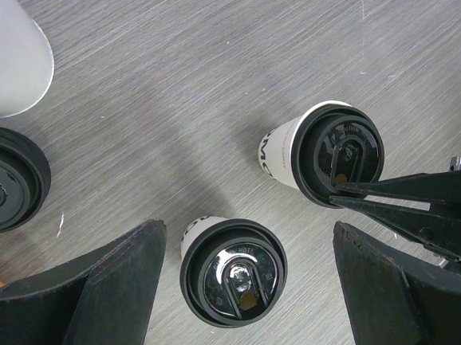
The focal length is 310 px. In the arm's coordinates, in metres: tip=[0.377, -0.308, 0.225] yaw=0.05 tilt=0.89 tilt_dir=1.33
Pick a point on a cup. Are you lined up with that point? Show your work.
Cup: pixel (234, 261)
Spot straight below the gripper: (186, 196)
Gap right in the picture: about 0.019 m
Gap up in the picture: about -0.042 m
Picture right, in the arm's axes = (cos(yaw), sin(yaw)) = (cos(0.05), sin(0.05)) = (0.999, 0.050)
Picture up, in the arm's axes = (-sin(yaw), cos(yaw)) = (-0.050, 0.999)
Move = gap right * picture right + gap up * picture up = 0.019 * (0.999, 0.050) + (-0.042) * (-0.050, 0.999) = (0.021, -0.041) m
Target = tip + move = (0.377, -0.308) + (0.021, -0.041) = (0.398, -0.349) m
Distance to move = sqrt(0.021^2 + (-0.041)^2) = 0.046 m
Lined up (within 0.02 m)? 0.046 >= 0.02, so no
